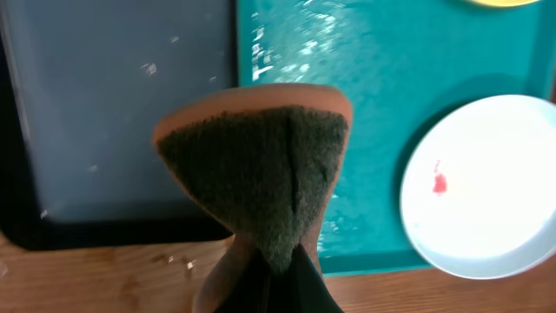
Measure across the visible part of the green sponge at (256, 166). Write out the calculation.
Physical size: about 4.1 cm
Endpoints: (213, 215), (308, 108)
Apparent size = sqrt((308 - 213)^2 + (215 - 108)^2) = 143 px
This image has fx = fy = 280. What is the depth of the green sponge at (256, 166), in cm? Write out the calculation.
Depth = focal length * physical size / apparent size = 280 * 4.1 / 143 = 8.0 cm
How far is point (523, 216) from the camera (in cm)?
30.4
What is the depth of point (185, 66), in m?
0.235
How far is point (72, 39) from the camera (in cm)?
22.1
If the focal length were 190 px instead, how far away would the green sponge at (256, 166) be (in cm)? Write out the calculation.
Depth = focal length * physical size / apparent size = 190 * 4.1 / 143 = 5.4 cm
